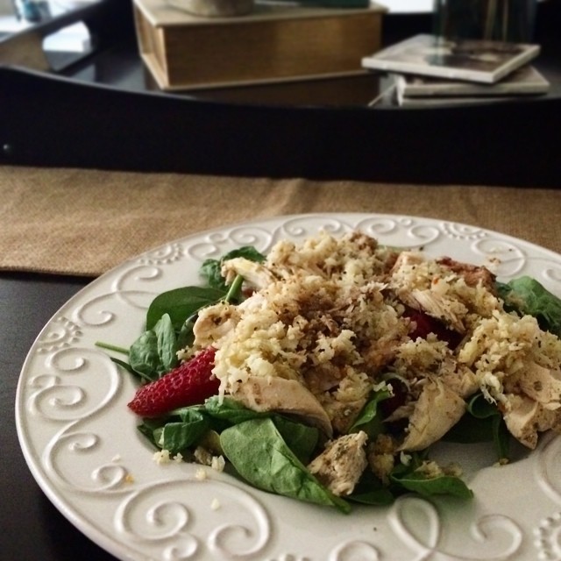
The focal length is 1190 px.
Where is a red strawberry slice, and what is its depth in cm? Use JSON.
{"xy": [178, 387], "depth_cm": 43.7}
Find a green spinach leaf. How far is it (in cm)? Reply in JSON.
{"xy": [273, 464], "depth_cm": 40.0}
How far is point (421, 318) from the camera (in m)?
0.460
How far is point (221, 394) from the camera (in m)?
0.425
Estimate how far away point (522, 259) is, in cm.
53.8
